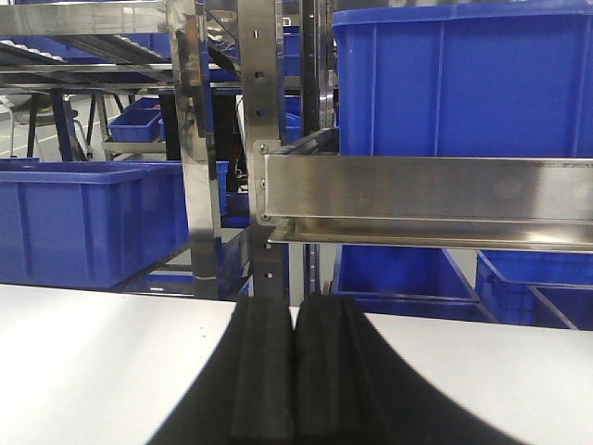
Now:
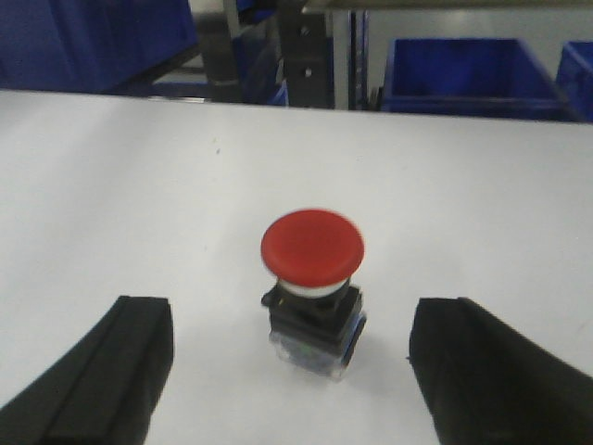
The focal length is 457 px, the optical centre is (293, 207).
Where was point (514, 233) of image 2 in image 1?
hidden
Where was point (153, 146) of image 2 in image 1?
[155, 331]
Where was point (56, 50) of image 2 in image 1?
[78, 254]
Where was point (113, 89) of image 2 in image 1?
[117, 284]
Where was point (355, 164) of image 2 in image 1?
hidden
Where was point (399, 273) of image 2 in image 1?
hidden
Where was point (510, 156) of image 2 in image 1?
[399, 343]
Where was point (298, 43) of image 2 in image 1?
[263, 255]
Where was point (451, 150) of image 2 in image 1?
hidden
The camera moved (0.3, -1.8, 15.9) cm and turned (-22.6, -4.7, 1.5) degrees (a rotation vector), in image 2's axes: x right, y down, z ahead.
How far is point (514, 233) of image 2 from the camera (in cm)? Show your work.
Same point in image 1: hidden, so can't triangulate
Estimated depth ≈ 24.4 cm
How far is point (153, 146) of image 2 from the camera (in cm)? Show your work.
Same point in image 1: (155, 331)
Lens distortion: small
Corrected for the turn = (155, 331) rotated by (22.6, 4.7, -1.5) degrees = (199, 150)
Shift in x = 199 − 153 = 46 px
Pixels from centre = 199 − 293 = -94 px
Depth = (focal length × move right − pixels from centre × move ahead) ÷ shift = (457 × 0.3 − (-94) × 15.9) ÷ 46 = (137.1 − (-1494.6)) ÷ 46 = 1631.7 ÷ 46 = 35.5 cm
